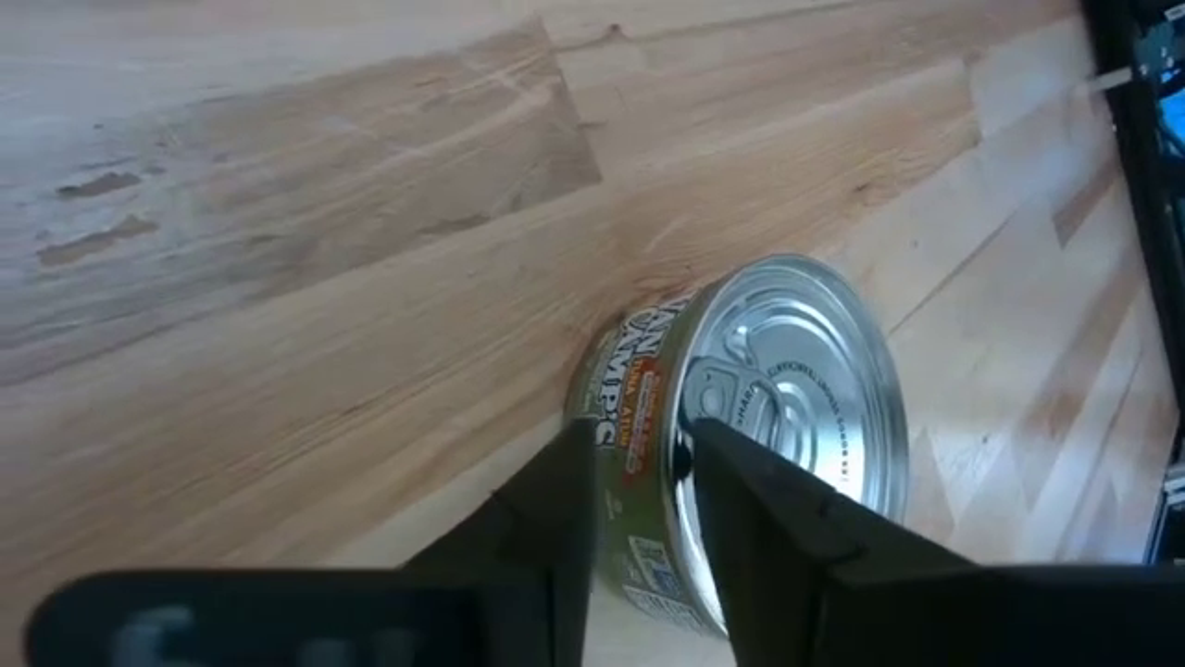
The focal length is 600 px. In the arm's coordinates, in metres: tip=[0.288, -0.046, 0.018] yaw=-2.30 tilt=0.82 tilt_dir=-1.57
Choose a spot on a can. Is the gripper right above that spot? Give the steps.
Can: pixel (754, 352)
Going straight down, the gripper lands at: (651, 444)
Offset right in the picture ≈ 0.026 m
Offset up in the picture ≈ 0.019 m
Picture right, in the arm's axes = (cos(yaw), sin(yaw)) = (cos(-2.30), sin(-2.30)) = (-0.666, -0.746)
Picture up, in the arm's axes = (-sin(yaw), cos(yaw)) = (0.746, -0.666)
Move = offset right * picture right + offset up * picture up = 0.026 * (-0.666, -0.746) + 0.019 * (0.746, -0.666) = (-0.003, -0.032) m
New position = tip + move = (0.288, -0.046) + (-0.003, -0.032) = (0.285, -0.078) m
Length of the move = sqrt((-0.003)^2 + (-0.032)^2) = 0.032 m
Lined up (within 0.02 m)? 0.032 >= 0.02, so no
